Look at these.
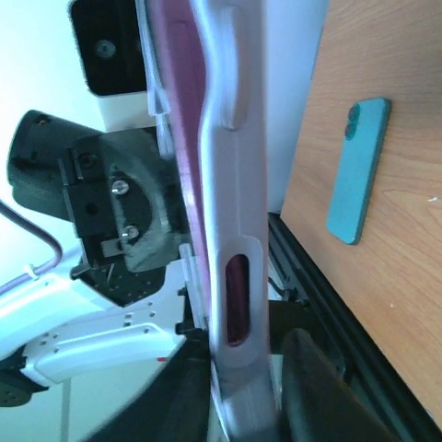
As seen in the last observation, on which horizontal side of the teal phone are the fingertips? left
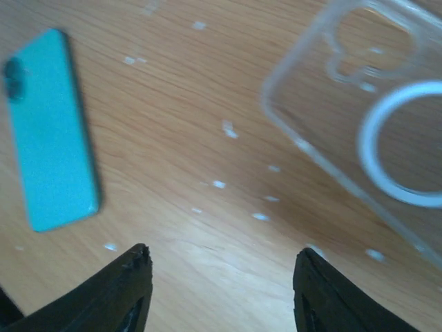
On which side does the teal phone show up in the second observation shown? left
